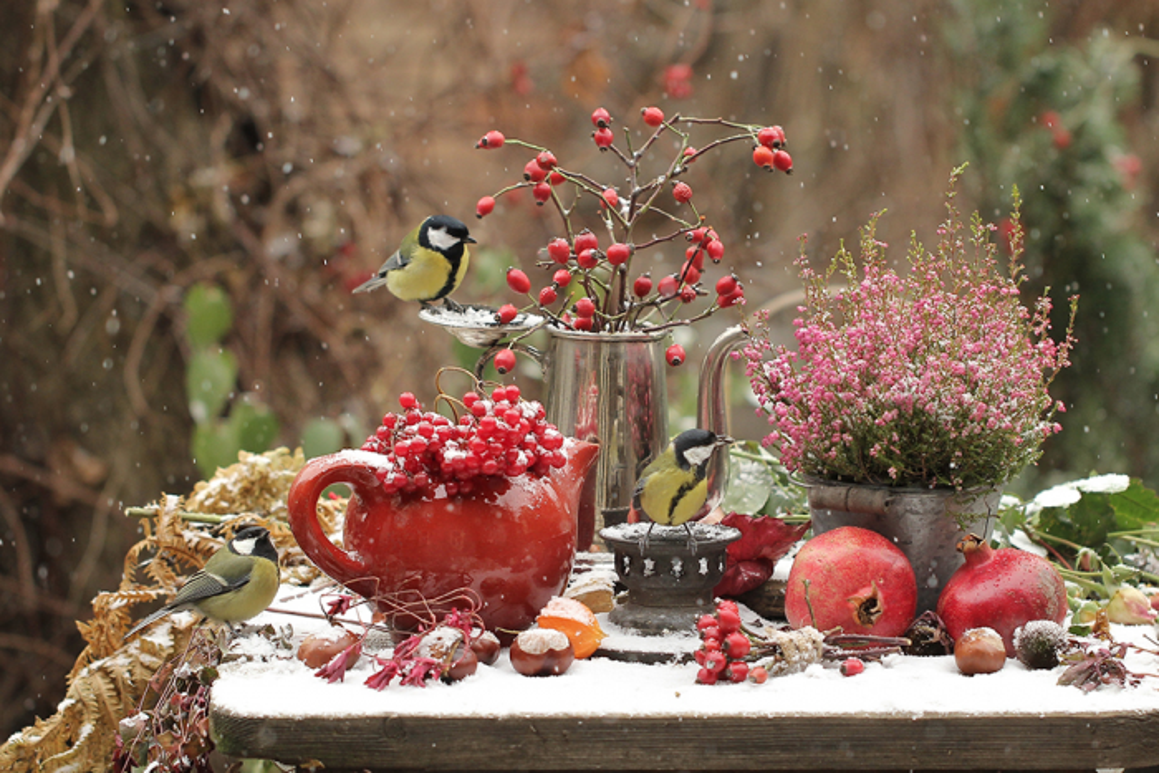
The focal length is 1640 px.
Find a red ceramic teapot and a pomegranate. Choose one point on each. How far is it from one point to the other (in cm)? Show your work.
Red ceramic teapot: at (446, 537), depth: about 108.7 cm
Pomegranate: at (851, 585), depth: about 109.0 cm
Offset across the image: about 27.1 cm
Depth offset = 109.0 - 108.7 = 0.3 cm
Distance = sqrt(offset across the image^2 + depth offset^2) = sqrt(27.1^2 + 0.3^2) = 27.1 cm
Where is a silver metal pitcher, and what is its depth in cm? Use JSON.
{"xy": [623, 409], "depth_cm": 125.2}
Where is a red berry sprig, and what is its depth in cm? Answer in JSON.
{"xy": [623, 220], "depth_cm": 124.9}
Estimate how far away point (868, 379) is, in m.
1.155
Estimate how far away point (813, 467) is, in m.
1.187
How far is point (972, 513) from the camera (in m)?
1.149
